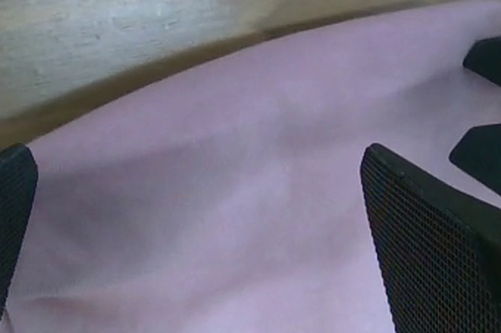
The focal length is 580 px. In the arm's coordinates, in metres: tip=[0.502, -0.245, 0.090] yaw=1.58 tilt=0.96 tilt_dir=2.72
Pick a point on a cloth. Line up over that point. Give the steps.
Cloth: at (196, 283)
Where the gripper would land: (136, 139)
Error right in the picture ≈ 0.022 m
Error up in the picture ≈ -0.050 m
Picture right, in the arm's axes = (cos(yaw), sin(yaw)) = (cos(1.58), sin(1.58)) = (-0.009, 1.000)
Picture up, in the arm's axes = (-sin(yaw), cos(yaw)) = (-1.000, -0.009)
Move = error right × picture right + error up × picture up = 0.022 × (-0.009, 1.000) + (-0.050) × (-1.000, -0.009) = (0.050, 0.022) m
Goal = tip + move = (0.502, -0.245) + (0.050, 0.022) = (0.552, -0.223) m
Length of the move = √(0.050² + 0.022²) = 0.055 m
Lined up already (within 0.02 m)? 0.055 ≥ 0.02, so no
